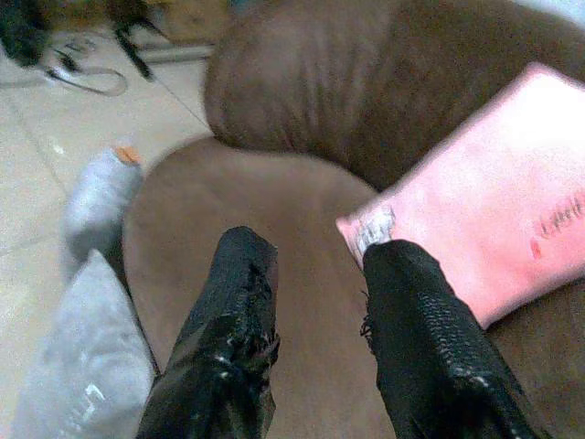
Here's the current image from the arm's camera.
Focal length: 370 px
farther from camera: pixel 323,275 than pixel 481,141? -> Yes
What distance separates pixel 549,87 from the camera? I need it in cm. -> 50.2 centimetres
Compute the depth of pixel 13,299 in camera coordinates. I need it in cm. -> 88.9 centimetres
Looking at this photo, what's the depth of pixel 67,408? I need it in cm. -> 48.2 centimetres
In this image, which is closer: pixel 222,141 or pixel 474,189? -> Pixel 474,189
